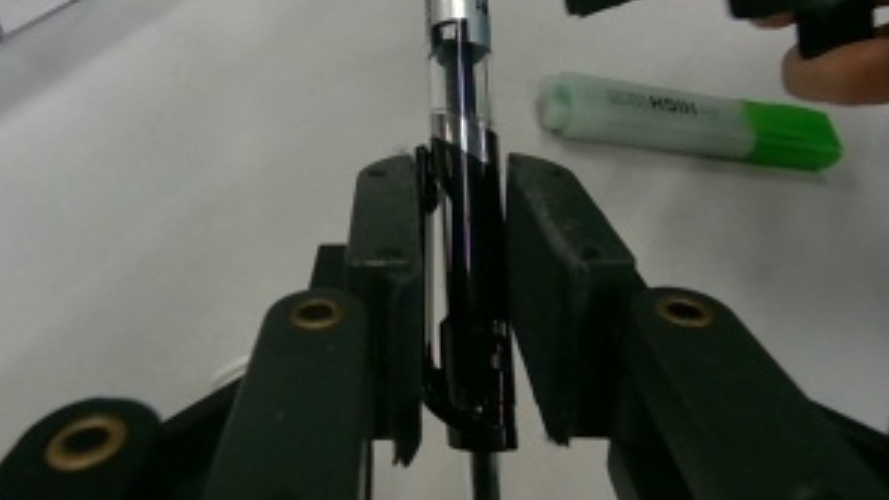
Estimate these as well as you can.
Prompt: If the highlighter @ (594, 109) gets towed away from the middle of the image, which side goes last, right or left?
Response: left

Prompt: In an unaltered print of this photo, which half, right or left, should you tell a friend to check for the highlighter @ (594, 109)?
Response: right

